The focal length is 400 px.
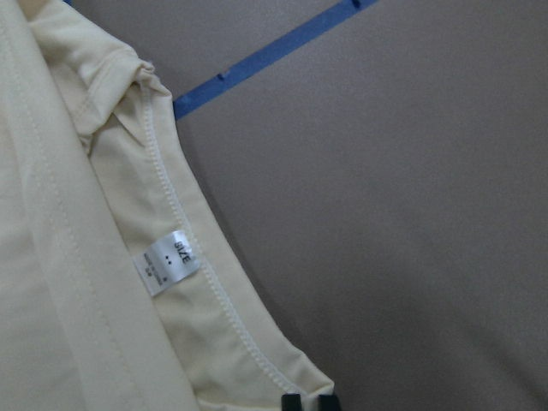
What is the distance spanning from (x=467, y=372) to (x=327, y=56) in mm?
149

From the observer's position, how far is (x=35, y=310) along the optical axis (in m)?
0.177

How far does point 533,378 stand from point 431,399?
0.127 ft

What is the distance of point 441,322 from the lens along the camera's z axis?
0.157m

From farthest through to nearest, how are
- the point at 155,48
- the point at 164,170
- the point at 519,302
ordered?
the point at 155,48 > the point at 164,170 > the point at 519,302

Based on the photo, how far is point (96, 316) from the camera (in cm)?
16.5

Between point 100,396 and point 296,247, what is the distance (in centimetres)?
10.1

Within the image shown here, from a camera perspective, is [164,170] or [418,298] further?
[164,170]

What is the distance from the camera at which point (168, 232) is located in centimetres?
17.6

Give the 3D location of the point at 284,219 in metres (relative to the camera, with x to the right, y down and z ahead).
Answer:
(0.004, 0.007, 0.174)

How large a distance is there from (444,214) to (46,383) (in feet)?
0.605

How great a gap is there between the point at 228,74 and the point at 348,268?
4.30 inches

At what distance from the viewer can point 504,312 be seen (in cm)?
15.5

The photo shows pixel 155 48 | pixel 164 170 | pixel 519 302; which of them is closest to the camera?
pixel 519 302

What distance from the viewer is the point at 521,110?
0.174m

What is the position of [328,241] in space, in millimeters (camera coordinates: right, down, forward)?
(23, 16, 170)

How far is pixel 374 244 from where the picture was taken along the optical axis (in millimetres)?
167

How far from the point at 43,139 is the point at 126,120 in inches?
1.47

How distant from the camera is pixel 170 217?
0.177 metres

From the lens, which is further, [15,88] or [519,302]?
[15,88]

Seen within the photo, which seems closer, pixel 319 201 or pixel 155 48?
pixel 319 201

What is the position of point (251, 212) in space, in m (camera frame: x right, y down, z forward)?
(-0.011, 0.004, 0.176)

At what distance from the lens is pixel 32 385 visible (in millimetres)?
170
